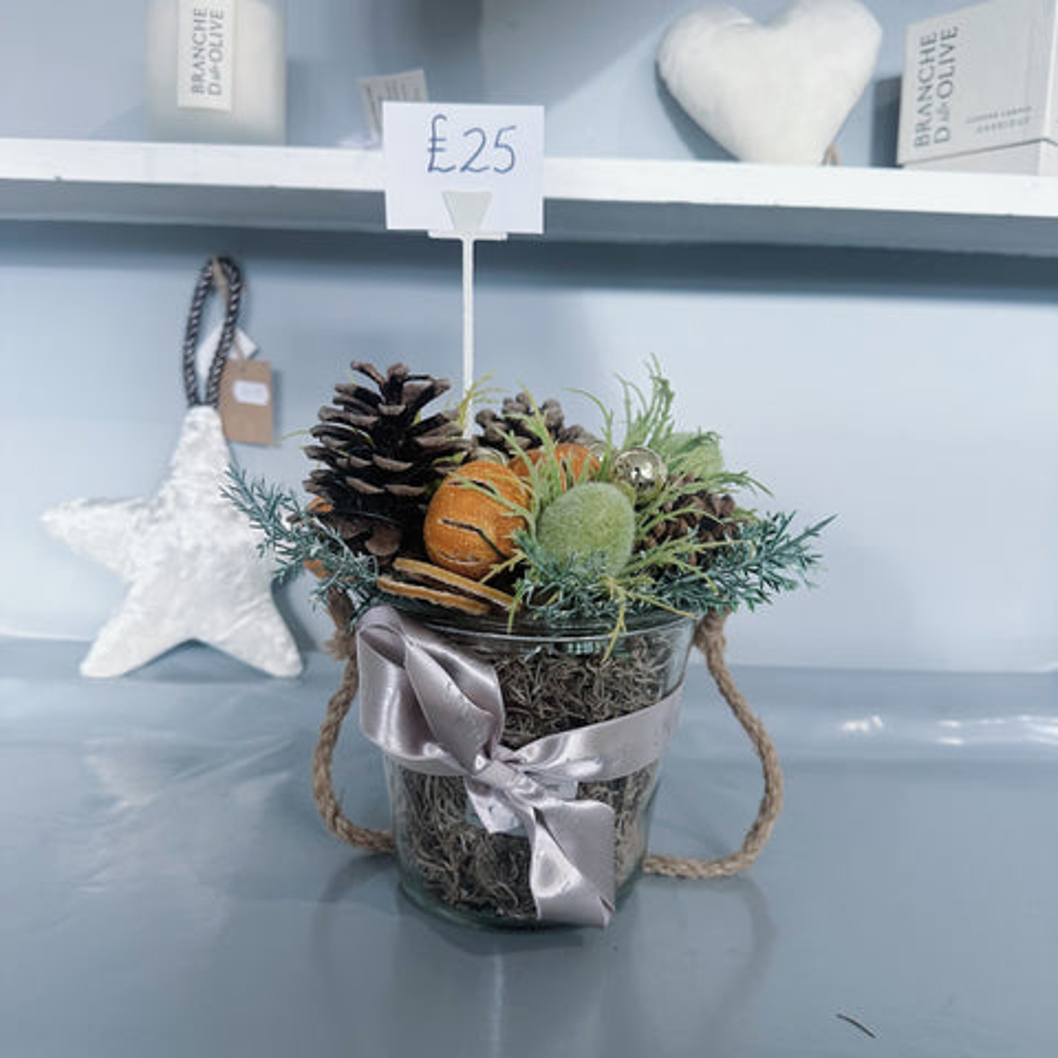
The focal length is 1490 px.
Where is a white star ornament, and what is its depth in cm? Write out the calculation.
Position in the image: (181, 565)
Endpoints: (188, 411), (272, 675)
Size in pixels = sqrt((272 - 188)^2 + (675 - 411)^2) = 277 px
Real size: about 18.0 cm
Depth = focal length * real size / size in pixels = 1490 * 18.0 / 277 = 96.8 cm
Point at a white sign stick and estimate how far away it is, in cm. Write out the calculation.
Position in the image: (468, 234)
Endpoints: (468, 192), (468, 437)
Size in pixels = 437 - 192 = 245 px
Real size: about 12.2 cm
Depth = focal length * real size / size in pixels = 1490 * 12.2 / 245 = 74.2 cm
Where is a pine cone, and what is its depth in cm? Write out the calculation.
Position in the image: (382, 459)
Endpoints: (362, 552), (402, 364)
Size in pixels = sqrt((402 - 362)^2 + (552 - 364)^2) = 192 px
Real size: about 8.4 cm
Depth = focal length * real size / size in pixels = 1490 * 8.4 / 192 = 65.2 cm
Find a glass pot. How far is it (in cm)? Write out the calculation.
Position in the image: (534, 713)
Endpoints: (426, 907), (666, 616)
Size in pixels = sqrt((666 - 426)^2 + (907 - 616)^2) = 377 px
Real size: about 16.9 cm
Depth = focal length * real size / size in pixels = 1490 * 16.9 / 377 = 66.8 cm
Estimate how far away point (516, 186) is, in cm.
73.6
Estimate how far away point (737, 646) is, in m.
1.026
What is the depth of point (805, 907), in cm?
73.1
